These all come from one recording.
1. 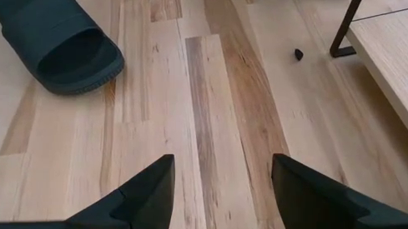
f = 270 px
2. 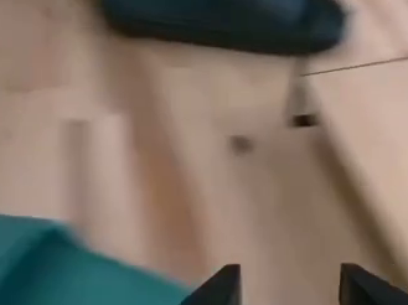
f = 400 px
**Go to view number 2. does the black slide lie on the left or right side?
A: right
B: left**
A

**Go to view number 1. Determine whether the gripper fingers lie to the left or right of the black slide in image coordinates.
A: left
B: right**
B

